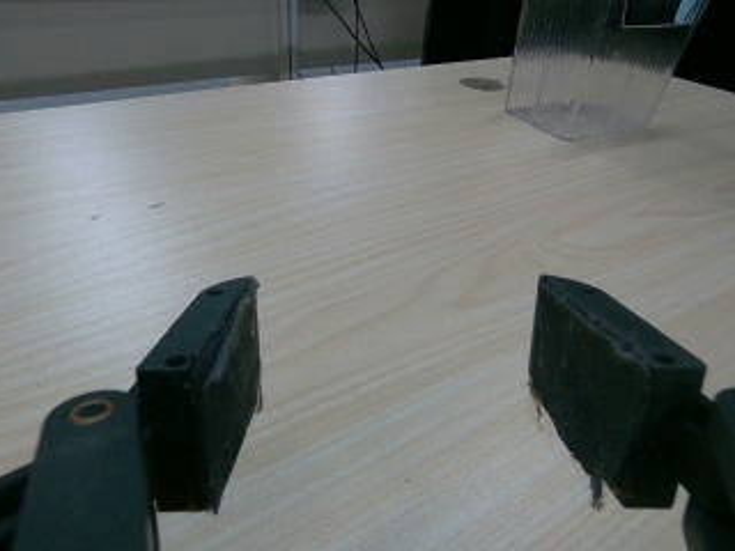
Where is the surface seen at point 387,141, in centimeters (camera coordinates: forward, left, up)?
(37.3, -1.4, 10.1)

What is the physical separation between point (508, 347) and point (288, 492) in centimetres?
10.5

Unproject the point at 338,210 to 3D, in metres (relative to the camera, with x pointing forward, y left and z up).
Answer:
(0.282, 0.016, 0.037)

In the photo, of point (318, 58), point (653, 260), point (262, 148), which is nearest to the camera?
point (653, 260)

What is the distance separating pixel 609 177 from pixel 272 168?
233mm

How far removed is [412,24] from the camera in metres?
1.712

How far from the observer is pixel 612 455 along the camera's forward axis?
0.076 m

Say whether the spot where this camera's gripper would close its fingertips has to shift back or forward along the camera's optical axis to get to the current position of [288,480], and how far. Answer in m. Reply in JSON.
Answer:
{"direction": "forward", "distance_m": 0.035}

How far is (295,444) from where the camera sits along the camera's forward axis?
0.158 m

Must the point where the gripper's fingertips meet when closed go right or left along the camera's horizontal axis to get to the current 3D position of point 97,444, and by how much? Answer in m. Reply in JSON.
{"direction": "left", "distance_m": 0.040}

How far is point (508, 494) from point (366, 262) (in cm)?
12.4

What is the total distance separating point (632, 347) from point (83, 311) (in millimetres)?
197

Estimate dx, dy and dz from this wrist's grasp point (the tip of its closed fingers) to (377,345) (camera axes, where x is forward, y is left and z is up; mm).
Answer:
(85, 4, -21)

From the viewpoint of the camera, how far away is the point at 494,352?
201 millimetres

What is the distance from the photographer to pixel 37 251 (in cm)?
22.5

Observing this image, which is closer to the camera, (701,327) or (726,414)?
(726,414)

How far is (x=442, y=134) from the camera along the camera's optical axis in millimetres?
393

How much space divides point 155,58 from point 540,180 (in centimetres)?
142.1

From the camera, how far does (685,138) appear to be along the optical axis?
0.420 metres

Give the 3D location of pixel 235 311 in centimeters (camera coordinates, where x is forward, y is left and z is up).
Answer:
(8.5, 2.3, -0.6)

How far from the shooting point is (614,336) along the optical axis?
0.078m

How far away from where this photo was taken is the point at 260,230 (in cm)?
25.6

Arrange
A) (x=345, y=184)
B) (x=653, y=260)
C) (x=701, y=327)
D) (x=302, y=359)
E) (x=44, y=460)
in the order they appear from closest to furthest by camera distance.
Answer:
(x=44, y=460)
(x=302, y=359)
(x=701, y=327)
(x=653, y=260)
(x=345, y=184)

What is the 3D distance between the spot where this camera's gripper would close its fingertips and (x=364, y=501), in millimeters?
69

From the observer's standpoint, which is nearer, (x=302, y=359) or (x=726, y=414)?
(x=726, y=414)

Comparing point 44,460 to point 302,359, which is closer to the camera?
point 44,460

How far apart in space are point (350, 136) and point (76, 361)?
10.17 inches
